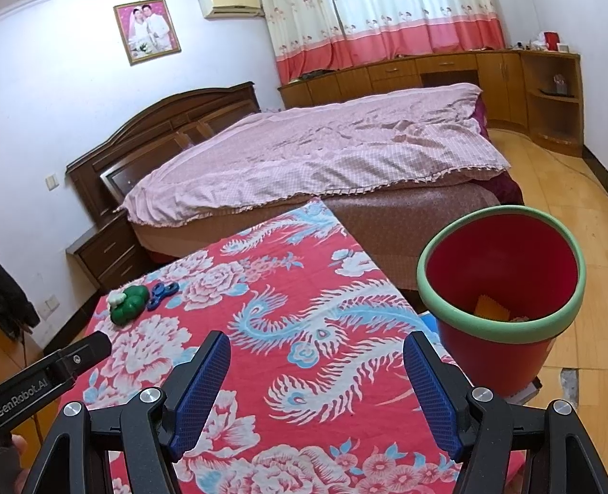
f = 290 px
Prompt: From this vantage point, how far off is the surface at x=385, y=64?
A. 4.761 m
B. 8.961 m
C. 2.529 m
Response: C

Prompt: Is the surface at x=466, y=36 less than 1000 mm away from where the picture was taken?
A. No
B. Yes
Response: A

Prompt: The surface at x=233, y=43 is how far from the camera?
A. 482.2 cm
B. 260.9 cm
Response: B

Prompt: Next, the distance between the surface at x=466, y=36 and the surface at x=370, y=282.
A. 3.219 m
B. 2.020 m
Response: A

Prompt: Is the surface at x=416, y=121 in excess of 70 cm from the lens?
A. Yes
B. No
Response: A

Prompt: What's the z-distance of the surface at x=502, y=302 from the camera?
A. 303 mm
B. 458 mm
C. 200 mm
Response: B

